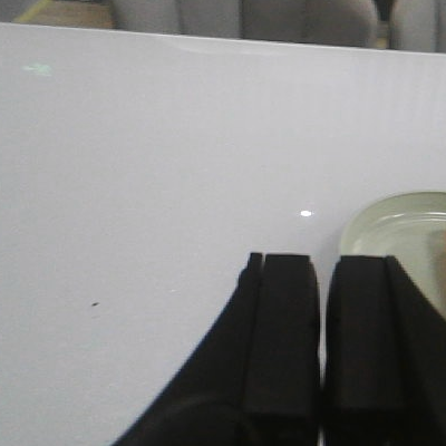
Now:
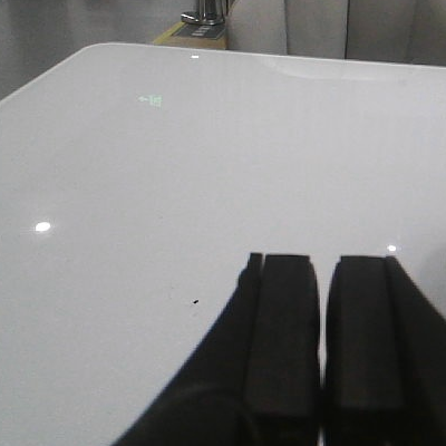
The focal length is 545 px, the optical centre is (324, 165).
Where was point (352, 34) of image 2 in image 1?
[246, 7]
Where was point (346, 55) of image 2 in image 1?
[241, 28]
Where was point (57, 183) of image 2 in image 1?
out of view
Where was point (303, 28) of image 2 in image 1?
[195, 2]
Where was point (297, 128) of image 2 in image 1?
[192, 115]
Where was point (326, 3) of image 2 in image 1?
out of view
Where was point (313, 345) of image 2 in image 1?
on the gripper
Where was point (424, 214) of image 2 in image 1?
[319, 200]
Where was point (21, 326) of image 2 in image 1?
out of view
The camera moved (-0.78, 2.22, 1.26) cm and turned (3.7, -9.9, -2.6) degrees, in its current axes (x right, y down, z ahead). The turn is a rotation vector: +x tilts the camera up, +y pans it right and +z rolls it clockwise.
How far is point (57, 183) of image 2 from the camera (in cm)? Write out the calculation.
Same point in image 1: out of view, so can't triangulate
Depth: about 48.6 cm
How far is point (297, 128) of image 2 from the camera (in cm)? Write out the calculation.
Same point in image 1: (192, 115)
Lens distortion: small
Without the rotation = (192, 115) rotated by (-3.7, 9.9, 2.6) degrees = (290, 148)
Parallax in y = 148 - 128 = 20 px
Pixels from centre = 148 - 165 = -17 px
Depth = (focal length * move down - pixels from centre * move ahead) / parallax = (545 * 2.22 - (-17) * 1.26) / 20 = (1209.9 - (-21.42)) / 20 = 1231.32 / 20 = 61.6 cm
